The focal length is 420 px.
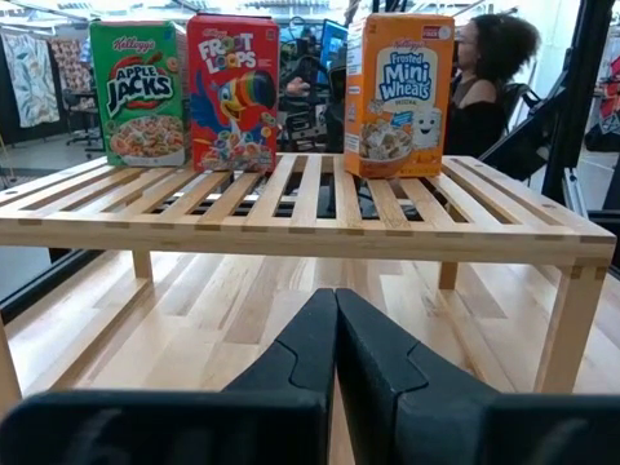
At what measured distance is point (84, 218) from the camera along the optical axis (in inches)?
9.76

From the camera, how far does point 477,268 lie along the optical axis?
0.594 m

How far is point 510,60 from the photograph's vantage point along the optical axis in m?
1.720

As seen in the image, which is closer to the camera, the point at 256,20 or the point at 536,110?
the point at 256,20

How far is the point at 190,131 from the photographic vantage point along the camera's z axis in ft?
1.281

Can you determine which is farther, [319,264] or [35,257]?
[35,257]

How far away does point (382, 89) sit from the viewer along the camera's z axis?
0.327m

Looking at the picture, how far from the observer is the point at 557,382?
0.259m

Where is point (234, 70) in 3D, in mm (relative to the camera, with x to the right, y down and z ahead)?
(-63, -136, 349)

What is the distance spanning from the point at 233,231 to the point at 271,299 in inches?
10.96

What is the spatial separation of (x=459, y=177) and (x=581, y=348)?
0.167 meters

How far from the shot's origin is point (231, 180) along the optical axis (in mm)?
372

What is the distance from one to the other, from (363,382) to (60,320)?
0.480 m

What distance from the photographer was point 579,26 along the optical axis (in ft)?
2.070

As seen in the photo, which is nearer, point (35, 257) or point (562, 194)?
point (562, 194)

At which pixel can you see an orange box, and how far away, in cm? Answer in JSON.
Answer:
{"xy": [402, 94], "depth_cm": 33.1}

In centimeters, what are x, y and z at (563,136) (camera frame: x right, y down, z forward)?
(40.8, -15.5, 67.9)
